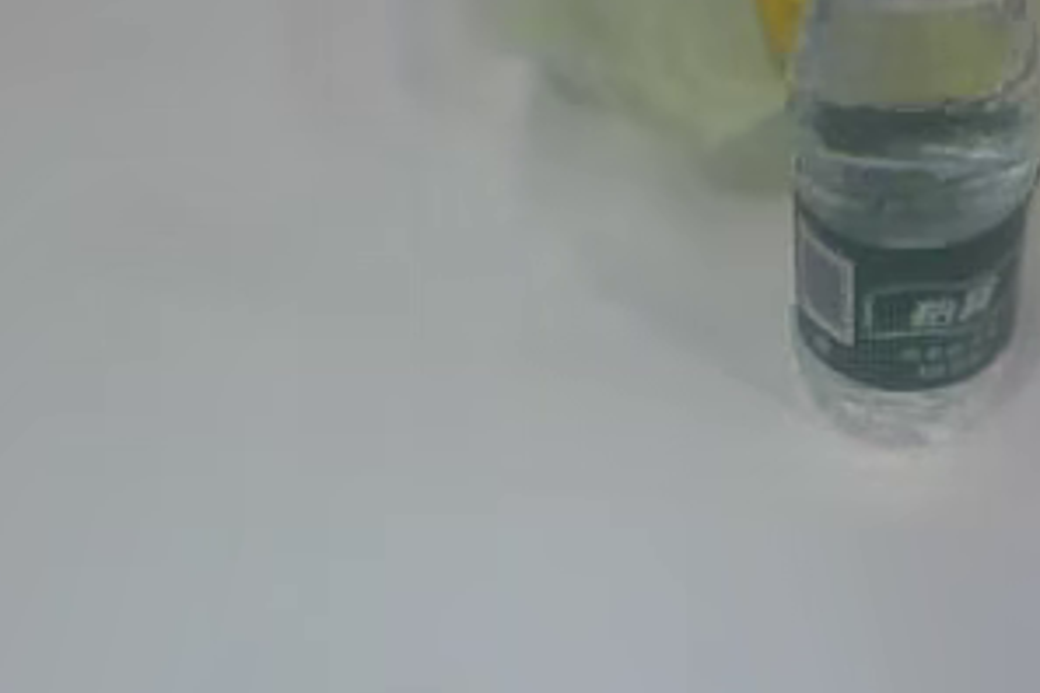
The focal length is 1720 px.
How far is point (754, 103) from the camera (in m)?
0.547
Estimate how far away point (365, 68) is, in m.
0.573
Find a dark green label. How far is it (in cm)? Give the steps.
Position in the image: (919, 316)
Edge pixels: (796, 297), (1017, 297)
Apparent size = 1017 − 796 = 221 px
True size ≈ 5.5 cm
Distance from the camera = focal length × true size ÷ apparent size = 1720 × 5.5 ÷ 221 = 42.8 cm
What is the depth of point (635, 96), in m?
0.539
